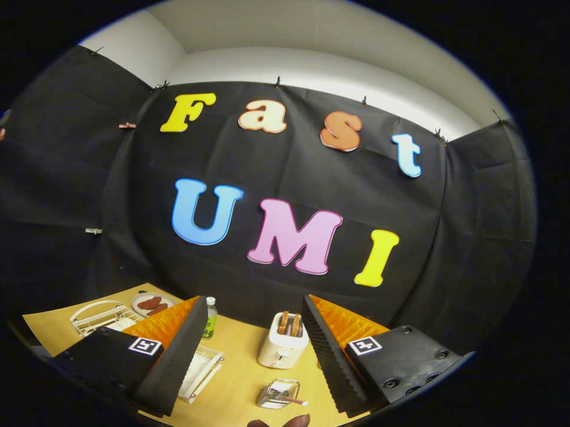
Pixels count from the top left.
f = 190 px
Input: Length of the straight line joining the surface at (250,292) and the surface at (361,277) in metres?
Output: 0.489 m
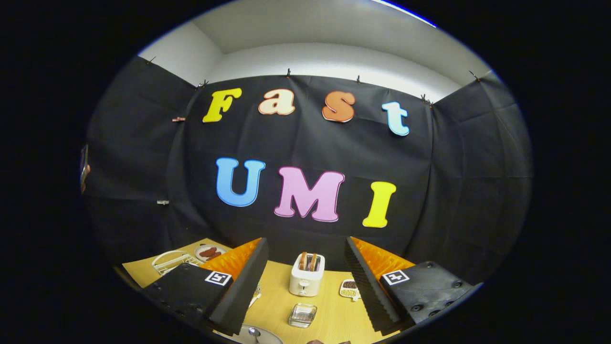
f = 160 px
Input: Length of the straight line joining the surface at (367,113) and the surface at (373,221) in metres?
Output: 0.725 m
